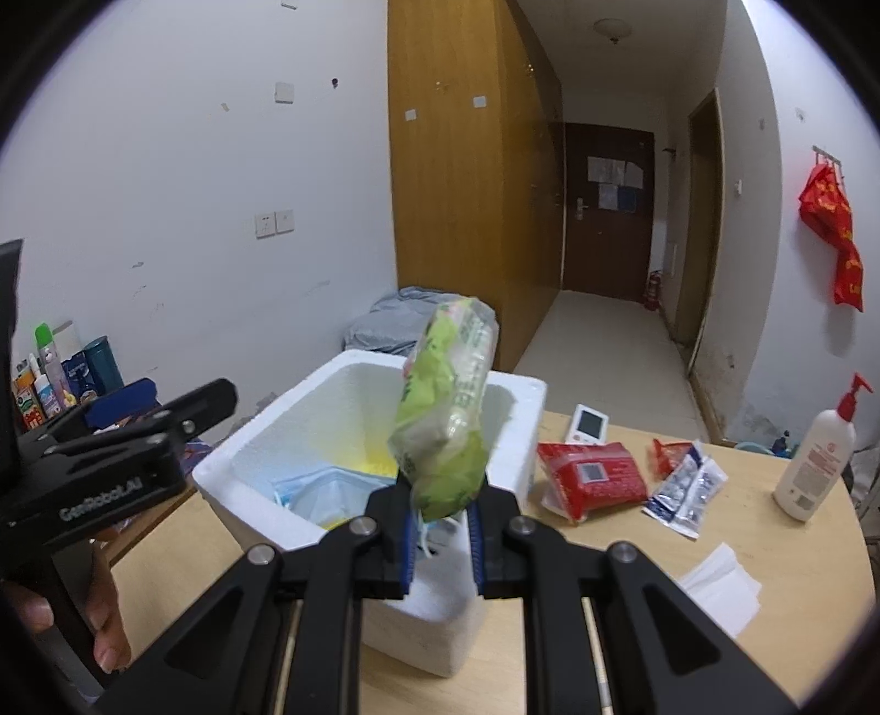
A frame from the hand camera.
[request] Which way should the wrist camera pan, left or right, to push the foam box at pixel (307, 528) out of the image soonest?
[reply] Right
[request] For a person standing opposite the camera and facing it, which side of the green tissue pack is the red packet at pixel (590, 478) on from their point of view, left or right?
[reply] Left
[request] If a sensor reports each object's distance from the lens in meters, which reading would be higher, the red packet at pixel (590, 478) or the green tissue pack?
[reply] The red packet
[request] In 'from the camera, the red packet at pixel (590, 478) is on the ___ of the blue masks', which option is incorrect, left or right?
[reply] Left
